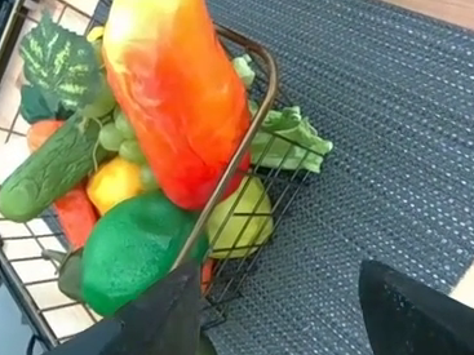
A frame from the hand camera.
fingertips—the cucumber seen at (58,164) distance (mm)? 212 mm.
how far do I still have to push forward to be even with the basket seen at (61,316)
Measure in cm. 30.7 cm.
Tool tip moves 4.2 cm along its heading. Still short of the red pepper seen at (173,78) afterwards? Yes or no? Yes.
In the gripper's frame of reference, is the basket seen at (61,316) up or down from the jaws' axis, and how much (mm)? Down: 233 mm.
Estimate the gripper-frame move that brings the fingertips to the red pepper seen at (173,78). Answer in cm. Left: 4.1 cm, up: 4.3 cm, forward: 9.5 cm.
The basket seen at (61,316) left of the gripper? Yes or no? Yes.
